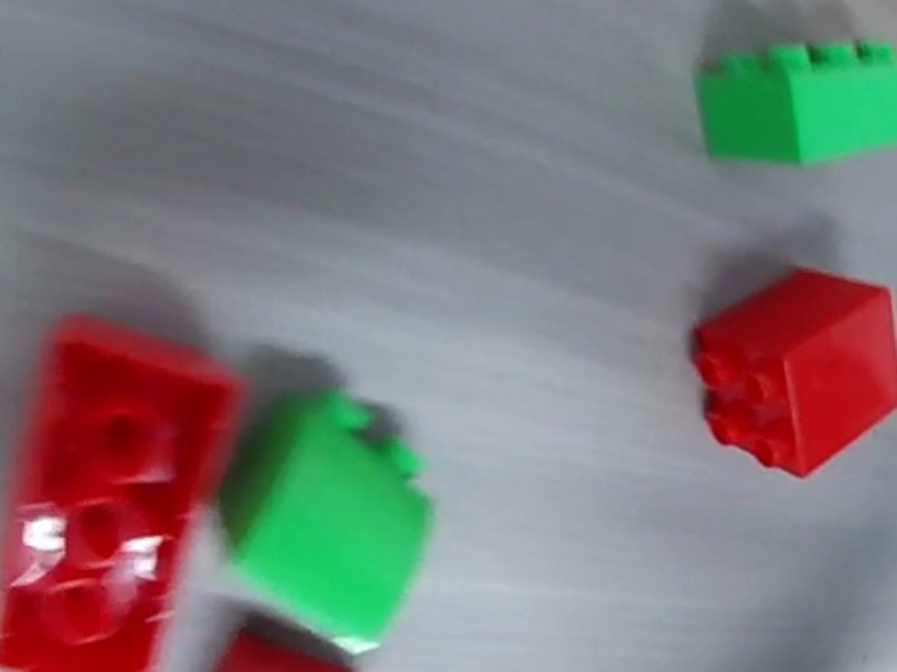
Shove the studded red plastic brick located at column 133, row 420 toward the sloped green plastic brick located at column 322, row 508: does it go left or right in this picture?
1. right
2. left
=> 1
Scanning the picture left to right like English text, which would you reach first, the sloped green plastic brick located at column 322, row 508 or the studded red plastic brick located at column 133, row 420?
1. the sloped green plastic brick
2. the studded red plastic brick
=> 2
